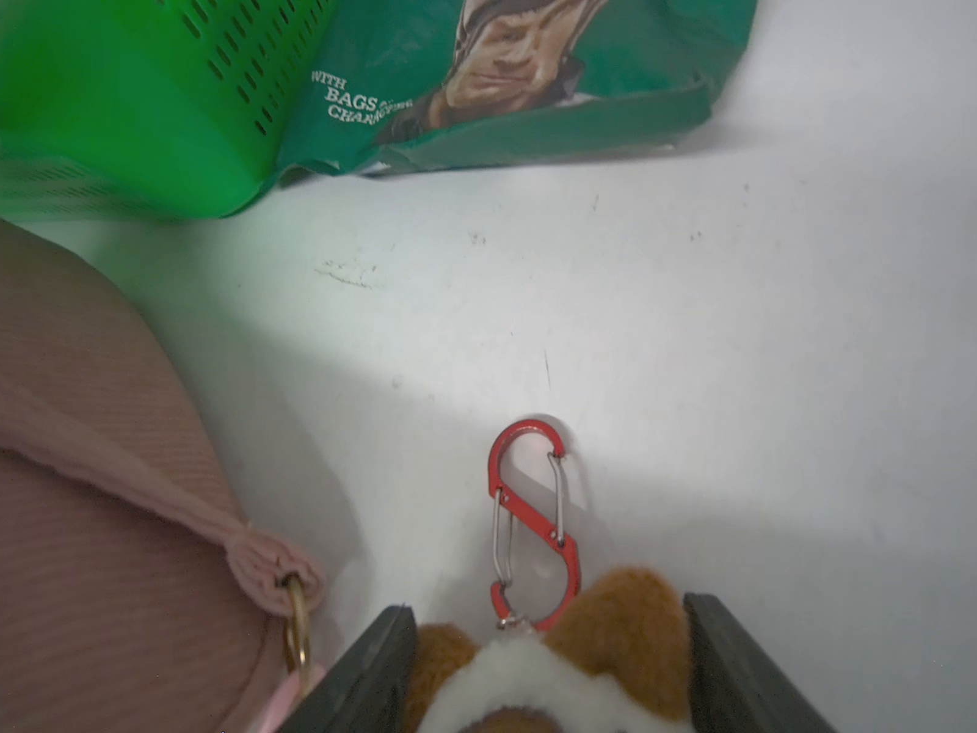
Wrist-cam up/down from the gripper axis toward the bag located at 444,82: up
planar fingertip move to the red clasp: right by 7mm, then up by 3mm
the red clasp axial distance ahead of gripper: 18mm
fingertip approach distance the bag located at 444,82: 114mm
